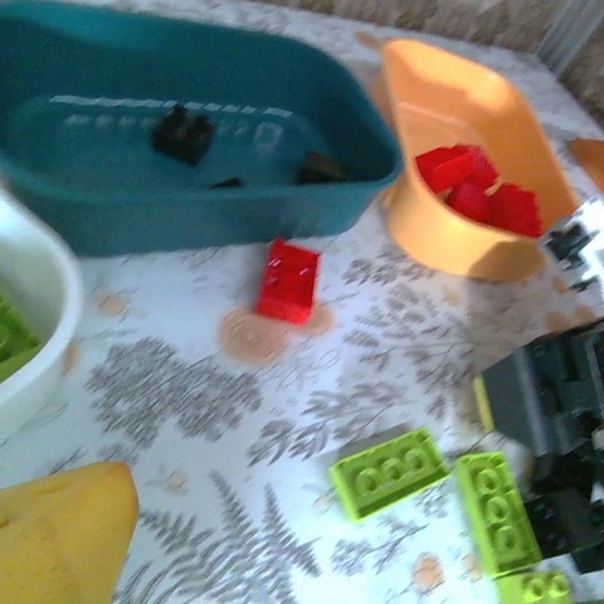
Numbering them 1 and 2 from the left in this photo, which gets number 1, the green brick seen at (529, 581) or the red lego seen at (291, 273)?
[A] the green brick [B] the red lego
-> B
To put the red lego seen at (291, 273) on the opposite side of the green lego seen at (403, 466) in the camera's view, should it be moved left or right?
[A] left [B] right
-> B
Which way, left or right in the camera's view, would the green brick seen at (529, 581) move if kicked on the side turned away from the green lego seen at (403, 466)?
[A] right [B] left
-> B
